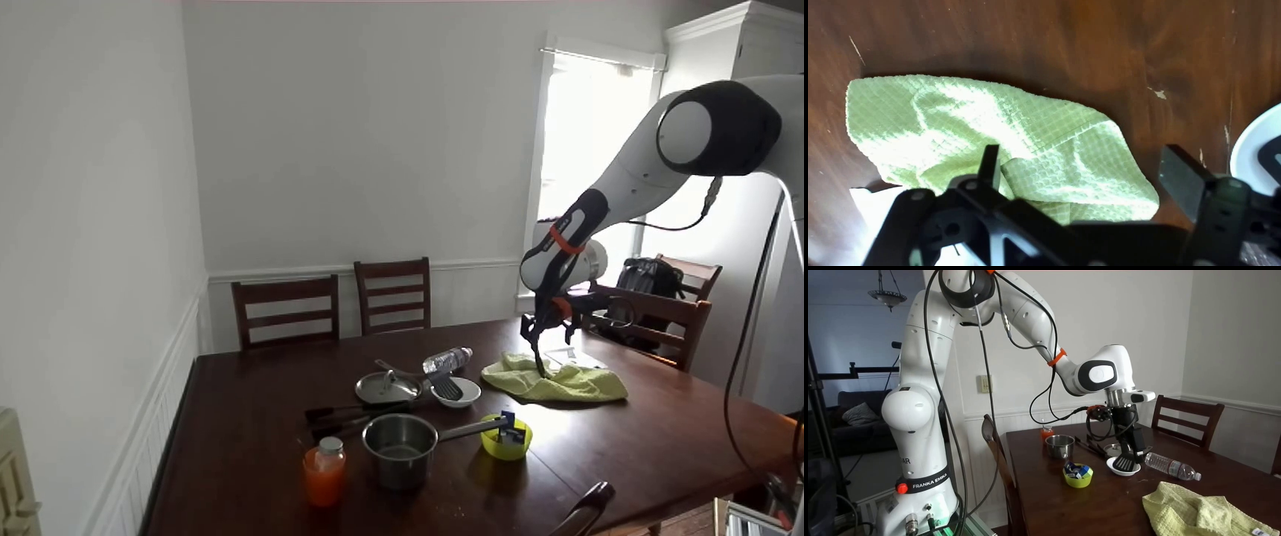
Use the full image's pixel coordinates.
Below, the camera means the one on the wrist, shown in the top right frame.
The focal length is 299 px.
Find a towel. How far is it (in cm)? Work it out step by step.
Location: (990, 123)
Edges: (845, 110), (1148, 181)
Size in pixels = √((1148 − 845)² + (181 − 110)²) = 311 px
Physical size ≈ 36.4 cm
Depth = focal length × physical size ÷ size in pixels = 299 × 36.4 ÷ 311 = 35.0 cm
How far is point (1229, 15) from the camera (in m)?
0.269
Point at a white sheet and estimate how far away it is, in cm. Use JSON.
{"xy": [878, 206], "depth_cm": 48.2}
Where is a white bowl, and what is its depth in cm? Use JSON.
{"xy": [1245, 152], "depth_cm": 31.0}
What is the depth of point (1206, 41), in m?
0.282
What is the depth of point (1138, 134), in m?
0.339
